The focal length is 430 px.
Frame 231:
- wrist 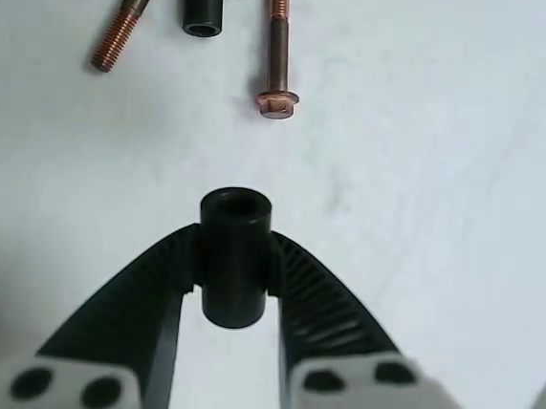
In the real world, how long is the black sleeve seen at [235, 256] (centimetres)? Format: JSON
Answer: {"estimate_cm": 4.3}
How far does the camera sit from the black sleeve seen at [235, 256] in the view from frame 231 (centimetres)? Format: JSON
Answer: {"estimate_cm": 12.0}
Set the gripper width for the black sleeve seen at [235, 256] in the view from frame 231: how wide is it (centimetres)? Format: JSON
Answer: {"estimate_cm": 2.1}
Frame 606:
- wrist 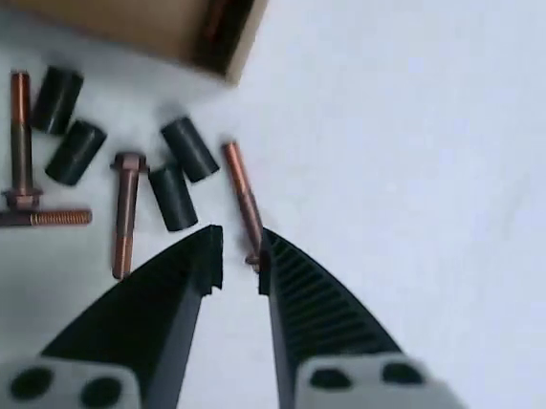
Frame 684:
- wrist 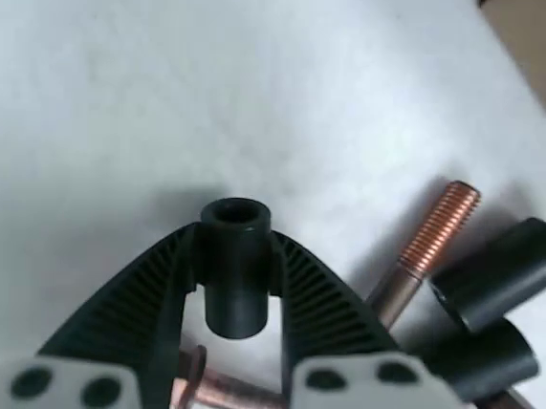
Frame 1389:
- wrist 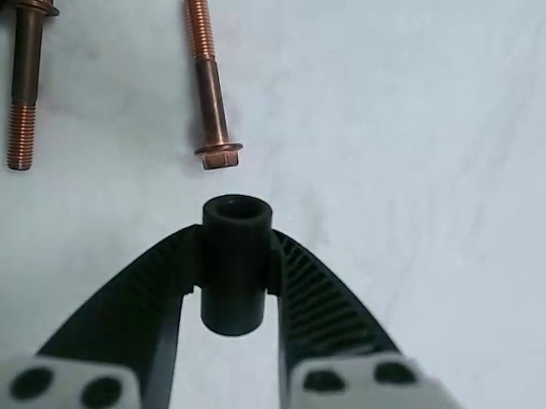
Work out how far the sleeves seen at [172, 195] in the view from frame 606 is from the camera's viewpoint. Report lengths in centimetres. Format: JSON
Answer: {"estimate_cm": 22.0}
